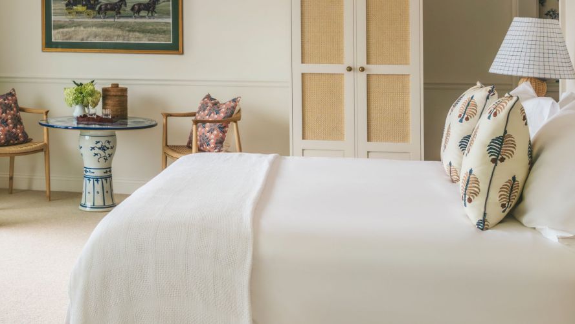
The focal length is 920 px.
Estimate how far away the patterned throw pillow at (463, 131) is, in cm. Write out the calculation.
Endpoints: (493, 85), (451, 181)
True span ≈ 35.3 cm
Span in the image = sqrt((493 - 451)^2 + (181 - 85)^2) = 105 px
Depth = focal length * true span / span in the image = 920 * 35.3 / 105 = 309.3 cm
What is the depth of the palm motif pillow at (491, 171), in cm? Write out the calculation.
Endpoints: (518, 99), (475, 227)
True span ≈ 35.7 cm
Span in the image = sqrt((518 - 475)^2 + (227 - 99)^2) = 135 px
Depth = focal length * true span / span in the image = 920 * 35.7 / 135 = 243.3 cm
